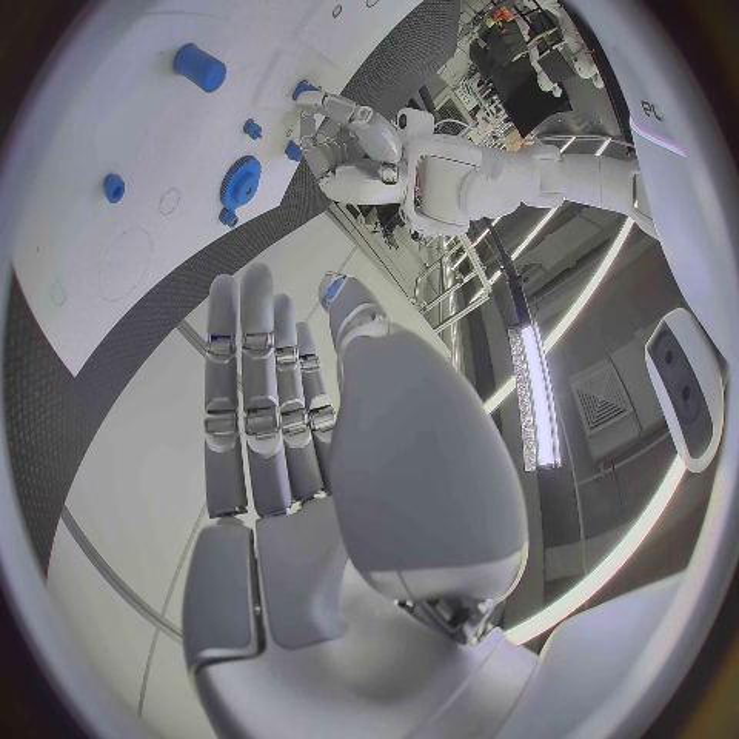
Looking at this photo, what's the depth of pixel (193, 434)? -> 866 millimetres
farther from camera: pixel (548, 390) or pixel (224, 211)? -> Pixel (548, 390)
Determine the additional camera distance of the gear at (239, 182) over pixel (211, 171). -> 39 millimetres
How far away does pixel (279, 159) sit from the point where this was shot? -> 237 millimetres
